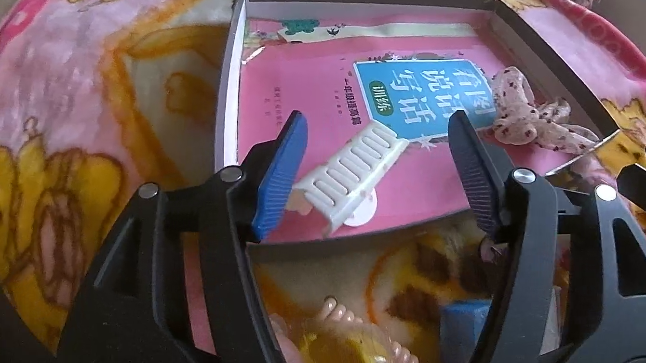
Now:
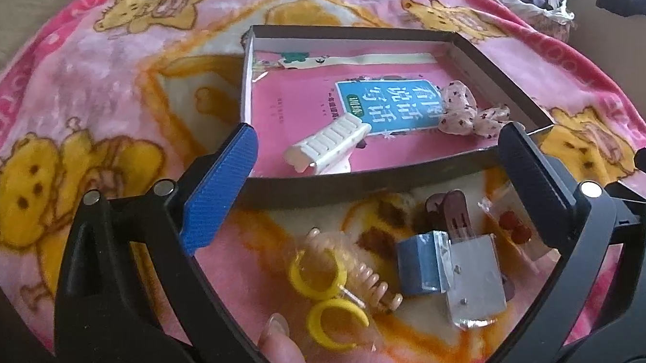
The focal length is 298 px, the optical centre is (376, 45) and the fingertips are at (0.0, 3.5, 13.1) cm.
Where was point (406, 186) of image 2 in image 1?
[451, 221]
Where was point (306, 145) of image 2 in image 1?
[314, 187]
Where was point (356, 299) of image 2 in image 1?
out of view
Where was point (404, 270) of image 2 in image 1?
[449, 342]
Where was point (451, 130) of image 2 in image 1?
[510, 139]
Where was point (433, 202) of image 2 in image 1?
[489, 246]
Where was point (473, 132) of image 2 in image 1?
[535, 140]
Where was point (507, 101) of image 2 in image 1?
[565, 95]
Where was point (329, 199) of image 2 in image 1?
[349, 249]
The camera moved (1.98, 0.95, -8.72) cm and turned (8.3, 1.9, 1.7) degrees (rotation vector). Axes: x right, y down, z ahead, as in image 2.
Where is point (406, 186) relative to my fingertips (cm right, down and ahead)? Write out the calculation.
Same point in image 1: (451, 221)
Lens distortion: too large to triangulate
Depth by eye ≈ 21.7 cm
Right of the camera ≈ 2.4 cm
Down from the camera ≈ 11.3 cm
Offset = (right, down, depth) − fingertips = (2.4, 11.3, 21.7) − (0.0, 3.5, 13.1) = (2.4, 7.8, 8.6) cm
If I closed now, would that point be between the fingertips? no
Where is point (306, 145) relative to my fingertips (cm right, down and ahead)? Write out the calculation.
Same point in image 1: (314, 187)
Lens distortion: noticeable, but triangulation still works here
With the camera's turn undone = (314, 187) rotated by (-8.3, -1.9, -1.7) degrees = (303, 248)
Parallax in y = 248 − 145 = 103 px
Pixels from centre = 248 − 45 = 203 px
Depth = (focal length × move down − pixels from centre × move ahead) ÷ parallax = (298 × 0.95 − 203 × (-8.72)) ÷ 103 = (283.1 − (-1770.16)) ÷ 103 = 2053.26 ÷ 103 = 19.9 cm
Right of the camera ≈ -4.9 cm
Down from the camera ≈ 7.1 cm
Offset = (right, down, depth) − fingertips = (-4.9, 7.1, 19.9) − (0.0, 3.5, 13.1) = (-4.9, 3.6, 6.8) cm
If I closed now, would that point be between the fingertips? no
